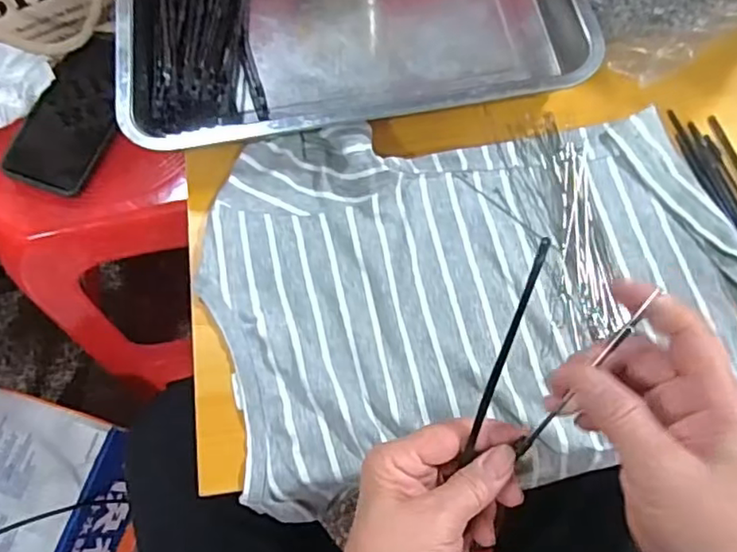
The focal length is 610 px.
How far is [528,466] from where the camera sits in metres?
0.375

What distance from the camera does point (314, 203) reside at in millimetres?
444

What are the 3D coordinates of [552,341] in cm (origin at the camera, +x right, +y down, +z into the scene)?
(12.1, 4.3, 39.8)

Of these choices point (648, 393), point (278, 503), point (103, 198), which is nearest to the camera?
point (648, 393)

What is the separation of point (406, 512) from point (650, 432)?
119 millimetres

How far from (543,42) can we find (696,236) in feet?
0.619

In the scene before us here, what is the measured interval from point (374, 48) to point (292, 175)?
0.133 metres

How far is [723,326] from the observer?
0.394 meters

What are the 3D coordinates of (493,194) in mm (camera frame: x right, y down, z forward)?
(90, -58, 444)

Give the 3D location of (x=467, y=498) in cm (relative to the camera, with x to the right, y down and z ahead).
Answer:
(5.0, 11.3, 30.4)

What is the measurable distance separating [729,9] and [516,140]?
0.177 meters

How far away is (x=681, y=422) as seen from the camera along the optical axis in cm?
27.7

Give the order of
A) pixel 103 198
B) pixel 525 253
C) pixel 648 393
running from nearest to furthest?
1. pixel 648 393
2. pixel 525 253
3. pixel 103 198

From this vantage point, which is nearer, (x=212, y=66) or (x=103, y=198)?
(x=212, y=66)

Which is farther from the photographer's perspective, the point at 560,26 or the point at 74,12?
the point at 74,12

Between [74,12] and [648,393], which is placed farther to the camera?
[74,12]

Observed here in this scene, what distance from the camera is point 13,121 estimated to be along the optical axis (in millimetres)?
581

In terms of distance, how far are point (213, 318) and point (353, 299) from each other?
9.5 cm

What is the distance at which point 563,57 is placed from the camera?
18.52 inches

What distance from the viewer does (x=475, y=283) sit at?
41.7 cm

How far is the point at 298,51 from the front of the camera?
19.75 inches

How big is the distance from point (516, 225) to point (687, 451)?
8.04 inches

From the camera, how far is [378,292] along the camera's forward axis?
1.352ft
